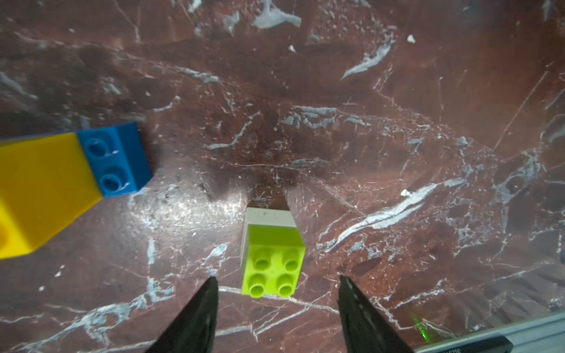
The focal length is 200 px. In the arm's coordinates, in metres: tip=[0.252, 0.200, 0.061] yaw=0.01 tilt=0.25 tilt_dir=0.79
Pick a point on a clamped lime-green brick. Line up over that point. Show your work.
Clamped lime-green brick: at (273, 245)
Going straight down, the gripper lands at: (275, 264)
Gap right in the image ≈ -0.001 m
Gap up in the image ≈ 0.011 m
Image right, in the arm's axes = (cos(yaw), sin(yaw)) = (cos(0.01), sin(0.01)) = (1.000, 0.010)
Image up, in the arm's axes = (-sin(yaw), cos(yaw)) = (-0.010, 1.000)
Move = gap right × image right + gap up × image up = -0.001 × (1.000, 0.010) + 0.011 × (-0.010, 1.000) = (-0.001, 0.011) m
Target = tip + move = (0.252, 0.200) + (-0.001, 0.011) = (0.251, 0.211) m
Distance to move = √((-0.001)² + 0.011²) = 0.011 m
Lined up before moving (within 0.02 m)? 0.011 < 0.02, so yes
